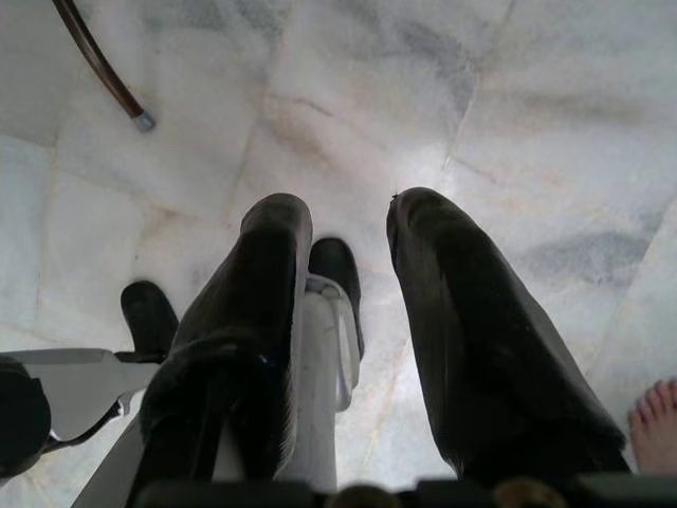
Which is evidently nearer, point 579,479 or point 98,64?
point 579,479

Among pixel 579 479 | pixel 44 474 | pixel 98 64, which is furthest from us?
pixel 44 474

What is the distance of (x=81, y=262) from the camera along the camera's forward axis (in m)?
0.64

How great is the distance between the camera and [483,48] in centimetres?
58.4

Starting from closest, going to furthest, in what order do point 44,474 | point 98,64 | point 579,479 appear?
point 579,479, point 98,64, point 44,474

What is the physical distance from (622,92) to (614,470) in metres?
0.67

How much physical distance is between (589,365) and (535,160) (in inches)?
12.23

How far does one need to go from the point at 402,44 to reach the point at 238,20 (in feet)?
0.76

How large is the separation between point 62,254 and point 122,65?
292 millimetres

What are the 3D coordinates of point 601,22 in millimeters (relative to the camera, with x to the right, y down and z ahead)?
(355, -304, 578)

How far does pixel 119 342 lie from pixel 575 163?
717 millimetres

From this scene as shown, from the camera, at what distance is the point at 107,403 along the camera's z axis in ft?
1.44

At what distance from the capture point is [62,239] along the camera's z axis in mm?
637

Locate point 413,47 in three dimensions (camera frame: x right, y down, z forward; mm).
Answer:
(102, -276, 587)

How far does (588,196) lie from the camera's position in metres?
0.60

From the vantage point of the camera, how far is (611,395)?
0.63 meters

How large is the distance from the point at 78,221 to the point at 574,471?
2.328 feet

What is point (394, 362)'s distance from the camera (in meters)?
0.63

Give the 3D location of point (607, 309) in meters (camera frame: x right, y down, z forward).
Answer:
(0.390, 0.090, 0.619)

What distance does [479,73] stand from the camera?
587 millimetres

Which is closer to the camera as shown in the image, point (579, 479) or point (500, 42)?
point (579, 479)

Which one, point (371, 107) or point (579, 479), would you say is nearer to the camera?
point (579, 479)

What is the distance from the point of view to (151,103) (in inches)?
24.12
